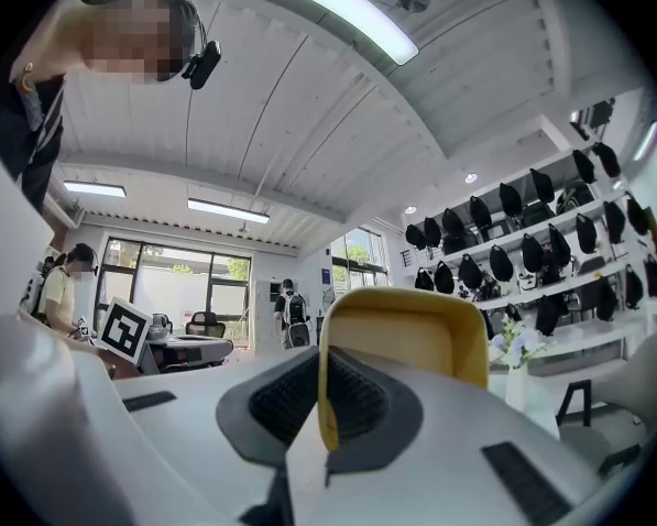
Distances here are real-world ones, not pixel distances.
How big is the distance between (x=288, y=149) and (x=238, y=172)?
0.749 m

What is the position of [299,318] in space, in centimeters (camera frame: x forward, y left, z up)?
(234.4, 41.8, -81.8)

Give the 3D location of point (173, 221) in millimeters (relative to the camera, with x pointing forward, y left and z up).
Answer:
(2503, 3060, 830)

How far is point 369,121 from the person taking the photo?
1.388 meters

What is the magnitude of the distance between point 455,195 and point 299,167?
4547 mm

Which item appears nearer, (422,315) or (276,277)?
(422,315)

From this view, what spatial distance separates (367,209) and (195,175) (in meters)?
2.510

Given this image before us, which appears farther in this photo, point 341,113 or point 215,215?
point 215,215

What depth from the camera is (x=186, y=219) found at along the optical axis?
8.320 ft

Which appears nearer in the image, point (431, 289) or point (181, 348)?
point (181, 348)

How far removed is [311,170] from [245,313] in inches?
127.18

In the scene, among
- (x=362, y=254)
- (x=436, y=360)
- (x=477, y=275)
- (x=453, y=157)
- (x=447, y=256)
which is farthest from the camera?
(x=362, y=254)

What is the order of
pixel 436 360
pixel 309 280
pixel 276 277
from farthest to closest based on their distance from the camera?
pixel 309 280 > pixel 276 277 > pixel 436 360

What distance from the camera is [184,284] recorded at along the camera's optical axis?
2781 millimetres

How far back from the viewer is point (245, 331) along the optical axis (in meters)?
3.326

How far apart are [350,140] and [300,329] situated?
99.00 inches

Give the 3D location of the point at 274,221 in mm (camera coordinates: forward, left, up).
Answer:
(3059, 1036, 799)

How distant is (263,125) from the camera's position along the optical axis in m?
1.323

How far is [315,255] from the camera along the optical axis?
15.316 feet

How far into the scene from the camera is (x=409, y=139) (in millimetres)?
1568

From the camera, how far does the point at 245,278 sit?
12.013 feet

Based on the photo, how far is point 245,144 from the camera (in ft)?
4.877

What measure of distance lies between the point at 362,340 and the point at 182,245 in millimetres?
4169
